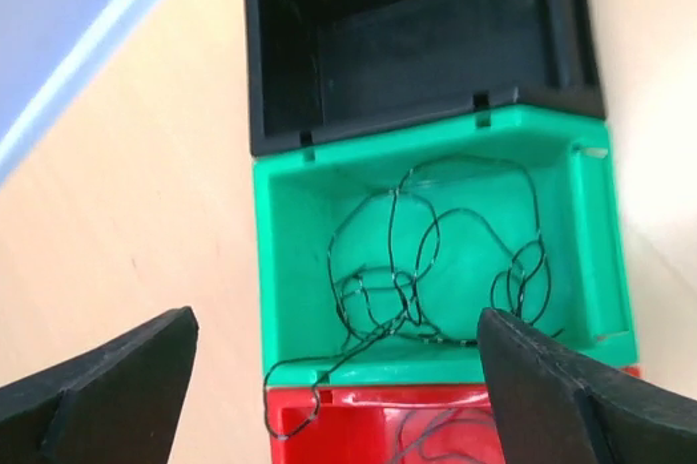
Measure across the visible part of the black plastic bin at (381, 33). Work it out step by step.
Physical size ≈ 17.8 cm
Edge pixels: (249, 50), (586, 11)
Apparent size = √((586 − 249)² + (50 − 11)²) = 339 px
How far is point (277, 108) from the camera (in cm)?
29.2
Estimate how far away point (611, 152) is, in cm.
25.8
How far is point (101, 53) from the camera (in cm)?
44.5
